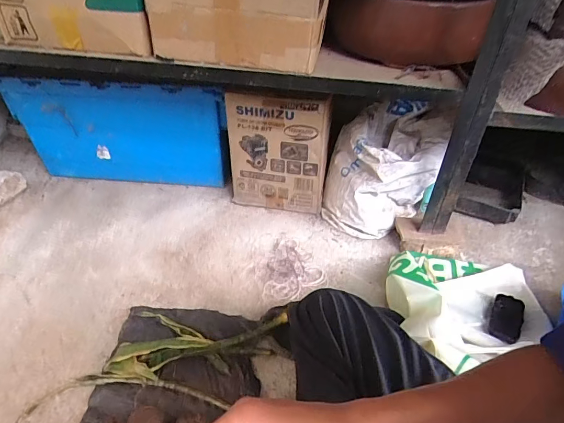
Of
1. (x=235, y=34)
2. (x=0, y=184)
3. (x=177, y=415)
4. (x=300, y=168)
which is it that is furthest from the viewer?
(x=0, y=184)

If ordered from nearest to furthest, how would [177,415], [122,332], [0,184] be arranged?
[177,415] < [122,332] < [0,184]

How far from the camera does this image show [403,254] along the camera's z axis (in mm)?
820

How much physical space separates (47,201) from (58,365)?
0.537 metres

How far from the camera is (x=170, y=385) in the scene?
2.113ft

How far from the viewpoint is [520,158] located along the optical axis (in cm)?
108.2

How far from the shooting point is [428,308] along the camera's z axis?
0.684 metres

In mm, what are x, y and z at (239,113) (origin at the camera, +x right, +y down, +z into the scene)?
(-95, -222, 859)

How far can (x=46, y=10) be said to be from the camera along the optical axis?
2.384ft

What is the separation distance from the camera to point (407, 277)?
74.9cm

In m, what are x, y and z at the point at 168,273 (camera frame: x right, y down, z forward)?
(-0.258, 0.139, 0.863)

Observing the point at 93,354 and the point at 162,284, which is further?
the point at 162,284

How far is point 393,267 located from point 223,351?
0.379 metres

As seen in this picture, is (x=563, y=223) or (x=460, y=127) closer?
(x=460, y=127)

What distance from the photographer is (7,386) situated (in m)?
0.663

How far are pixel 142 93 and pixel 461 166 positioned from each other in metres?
0.733

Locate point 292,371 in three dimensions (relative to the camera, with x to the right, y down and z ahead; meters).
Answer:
(0.019, 0.282, 0.668)

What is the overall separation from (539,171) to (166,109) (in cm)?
103.1

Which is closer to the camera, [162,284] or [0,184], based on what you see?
[162,284]

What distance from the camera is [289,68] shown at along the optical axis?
2.420 ft

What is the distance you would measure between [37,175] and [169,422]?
0.896 metres

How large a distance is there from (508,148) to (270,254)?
745 mm

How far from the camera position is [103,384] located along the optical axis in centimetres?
65.4
